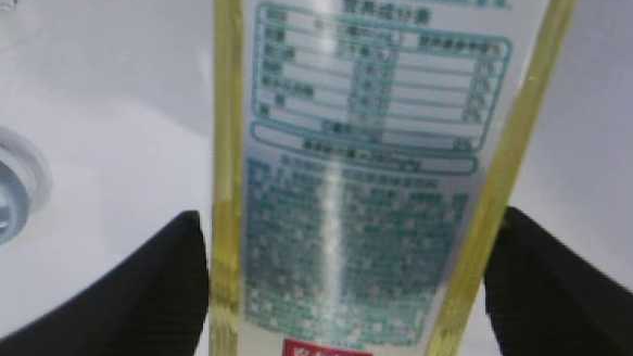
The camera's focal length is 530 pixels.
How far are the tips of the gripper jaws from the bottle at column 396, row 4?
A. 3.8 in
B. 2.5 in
B
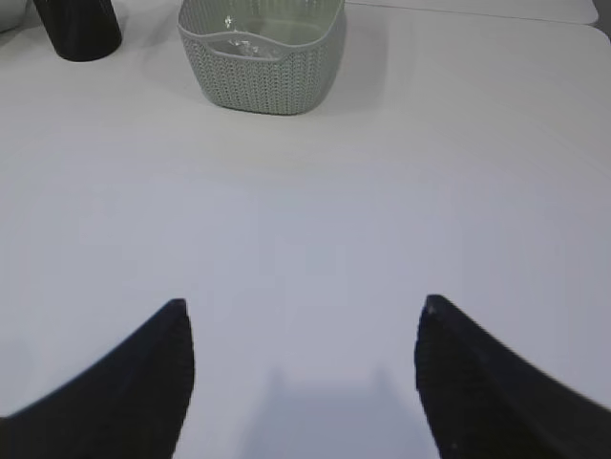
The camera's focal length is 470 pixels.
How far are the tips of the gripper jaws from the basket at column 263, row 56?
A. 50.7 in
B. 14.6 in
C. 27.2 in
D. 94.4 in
B
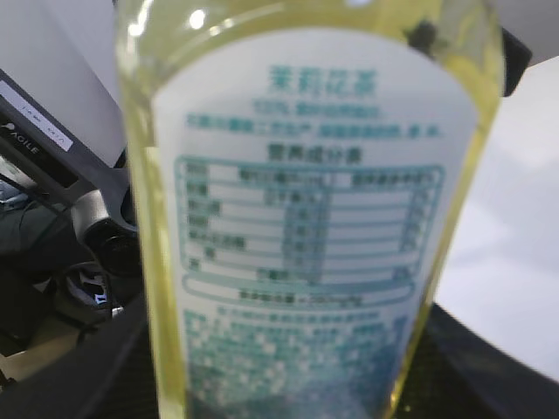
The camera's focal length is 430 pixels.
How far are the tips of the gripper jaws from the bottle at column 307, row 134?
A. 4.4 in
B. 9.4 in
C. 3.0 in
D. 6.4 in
C
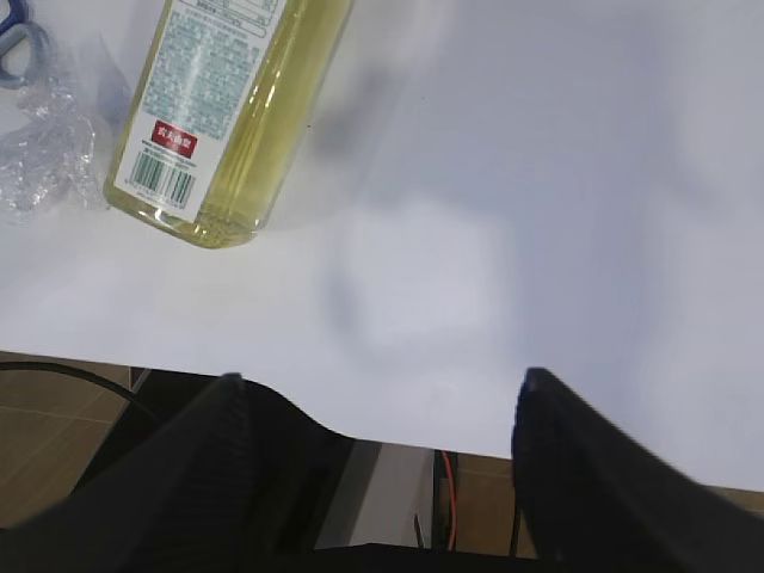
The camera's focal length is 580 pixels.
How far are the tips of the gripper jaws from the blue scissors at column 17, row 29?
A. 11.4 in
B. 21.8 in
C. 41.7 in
A
